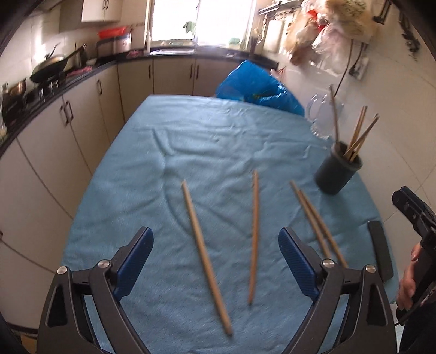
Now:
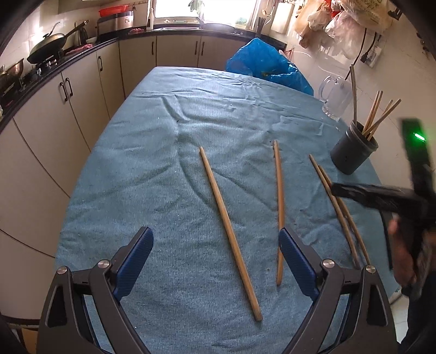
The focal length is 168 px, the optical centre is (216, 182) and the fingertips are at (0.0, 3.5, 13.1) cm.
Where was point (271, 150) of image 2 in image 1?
[250, 179]
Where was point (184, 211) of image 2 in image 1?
[166, 238]
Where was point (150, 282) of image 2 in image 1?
[137, 296]
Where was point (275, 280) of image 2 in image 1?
[246, 300]
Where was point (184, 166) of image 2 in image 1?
[168, 198]
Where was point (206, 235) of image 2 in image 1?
[184, 259]
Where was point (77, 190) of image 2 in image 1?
[78, 216]
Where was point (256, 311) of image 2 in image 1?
[227, 326]
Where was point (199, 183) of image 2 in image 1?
[180, 214]
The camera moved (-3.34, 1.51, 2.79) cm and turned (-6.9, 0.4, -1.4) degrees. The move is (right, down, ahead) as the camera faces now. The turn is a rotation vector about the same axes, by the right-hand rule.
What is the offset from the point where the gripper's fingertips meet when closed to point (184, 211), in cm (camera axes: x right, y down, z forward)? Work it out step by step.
In image 1: (166, 238)
Lens distortion: too large to triangulate
Estimated depth ≈ 19.0 cm
Right of the camera ≈ -3.8 cm
Down from the camera ≈ 3.4 cm
From the fingertips = (right, down, depth) - fingertips = (-3.8, 3.4, 19.0) - (0.0, 3.5, 13.1) = (-3.8, -0.1, 5.9) cm
Between the fingers? no
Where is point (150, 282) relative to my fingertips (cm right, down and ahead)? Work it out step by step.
In image 1: (137, 296)
Lens distortion: too large to triangulate
Estimated depth ≈ 13.7 cm
Right of the camera ≈ -6.6 cm
Down from the camera ≈ 10.1 cm
From the fingertips = (right, down, depth) - fingertips = (-6.6, 10.1, 13.7) - (0.0, 3.5, 13.1) = (-6.6, 6.6, 0.6) cm
Between the fingers? no
